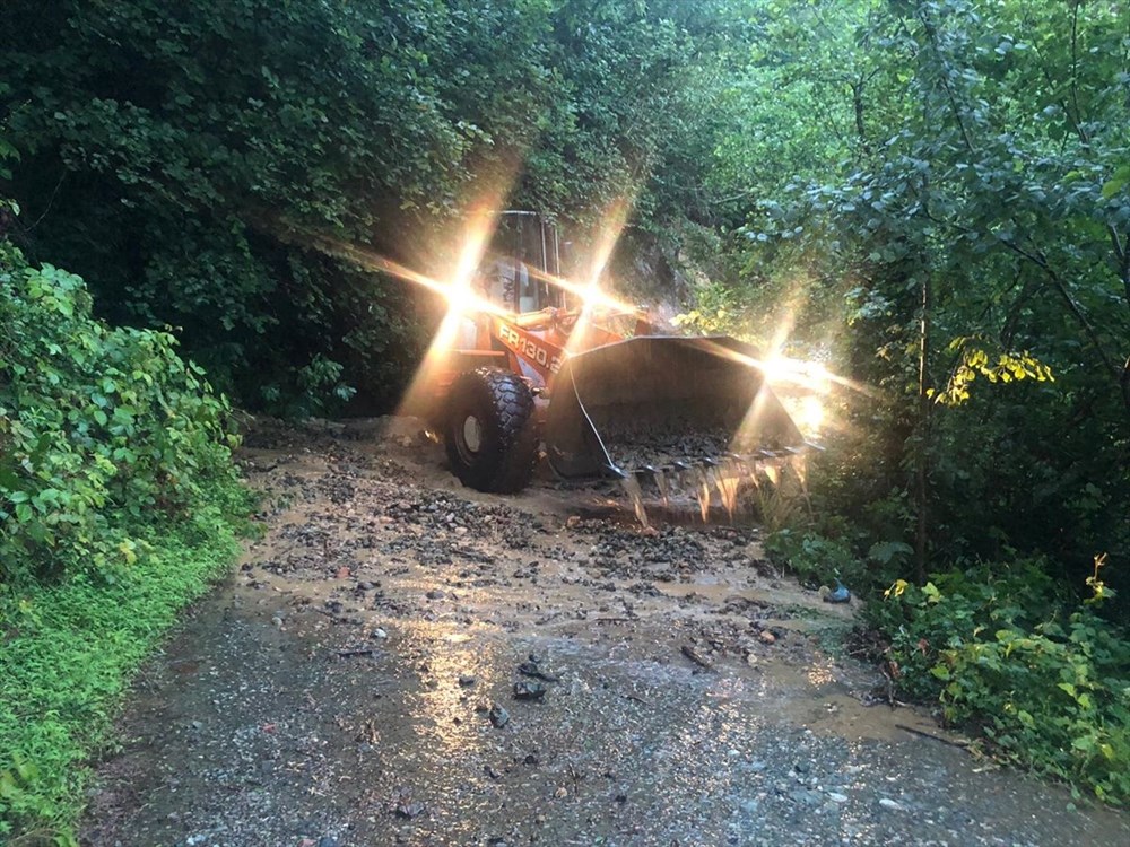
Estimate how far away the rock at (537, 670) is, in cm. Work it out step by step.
Edge pixels: (527, 657), (558, 683)
Real size ~ 17.8 cm
Size in pixels = sqrt((558 - 527)**2 + (683 - 657)**2) = 40 px
Focal length ~ 850 px
Distance from the camera = focal length * real size / size in pixels = 850 * 17.8 / 40 = 378.2 cm
